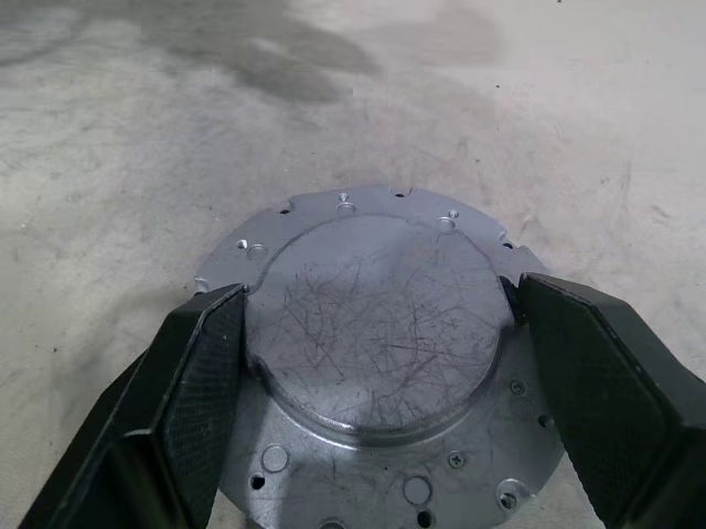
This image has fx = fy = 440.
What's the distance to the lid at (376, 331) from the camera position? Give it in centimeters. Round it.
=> Roughly 9 cm.
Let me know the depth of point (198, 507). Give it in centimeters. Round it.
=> Roughly 7 cm.
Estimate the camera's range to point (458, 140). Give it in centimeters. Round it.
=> Roughly 18 cm.
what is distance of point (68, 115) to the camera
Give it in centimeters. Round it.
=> Roughly 19 cm.
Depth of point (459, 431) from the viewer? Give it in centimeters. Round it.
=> Roughly 8 cm.
